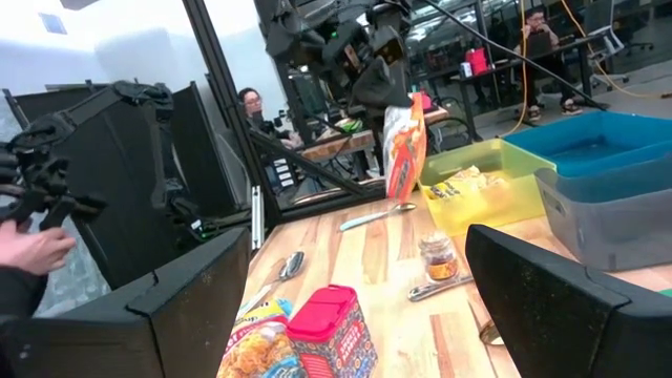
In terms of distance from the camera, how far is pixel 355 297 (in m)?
0.313

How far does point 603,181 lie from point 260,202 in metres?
0.636

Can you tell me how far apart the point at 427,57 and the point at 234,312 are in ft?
14.275

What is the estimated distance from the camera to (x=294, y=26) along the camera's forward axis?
454 mm

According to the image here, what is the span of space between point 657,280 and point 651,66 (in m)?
5.183

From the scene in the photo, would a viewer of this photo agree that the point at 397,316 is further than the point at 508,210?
No

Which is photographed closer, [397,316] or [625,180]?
[397,316]

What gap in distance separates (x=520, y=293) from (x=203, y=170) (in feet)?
12.836

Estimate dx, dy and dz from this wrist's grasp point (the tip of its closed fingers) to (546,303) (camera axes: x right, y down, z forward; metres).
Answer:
(0.035, 0.007, -0.036)

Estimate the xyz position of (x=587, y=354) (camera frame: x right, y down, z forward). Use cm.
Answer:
(4.8, 3.2, 6.4)

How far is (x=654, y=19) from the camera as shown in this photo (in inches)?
149.25

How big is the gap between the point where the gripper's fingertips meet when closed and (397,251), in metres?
0.438

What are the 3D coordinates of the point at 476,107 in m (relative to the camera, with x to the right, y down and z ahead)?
(1.650, -0.935, 3.969)

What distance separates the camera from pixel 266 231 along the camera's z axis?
81.7 cm

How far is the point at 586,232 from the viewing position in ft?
1.142

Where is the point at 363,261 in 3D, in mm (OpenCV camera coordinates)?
(45, 116, 532)

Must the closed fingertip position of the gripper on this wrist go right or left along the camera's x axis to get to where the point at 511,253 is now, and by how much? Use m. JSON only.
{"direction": "right", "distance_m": 0.033}

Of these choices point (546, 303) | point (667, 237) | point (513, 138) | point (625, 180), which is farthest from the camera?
point (513, 138)

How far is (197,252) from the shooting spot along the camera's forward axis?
0.279 ft

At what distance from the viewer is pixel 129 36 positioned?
3.444 meters

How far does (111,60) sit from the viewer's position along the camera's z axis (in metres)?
3.435

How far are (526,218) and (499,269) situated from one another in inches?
18.46

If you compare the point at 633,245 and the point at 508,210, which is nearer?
the point at 633,245

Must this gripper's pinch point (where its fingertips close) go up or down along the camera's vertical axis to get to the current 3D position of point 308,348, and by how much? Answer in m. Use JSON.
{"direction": "down", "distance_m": 0.116}

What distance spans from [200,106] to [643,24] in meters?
5.022

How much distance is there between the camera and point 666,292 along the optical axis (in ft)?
0.986

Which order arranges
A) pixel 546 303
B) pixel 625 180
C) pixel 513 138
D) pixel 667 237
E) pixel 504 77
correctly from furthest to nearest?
pixel 504 77 → pixel 513 138 → pixel 625 180 → pixel 667 237 → pixel 546 303
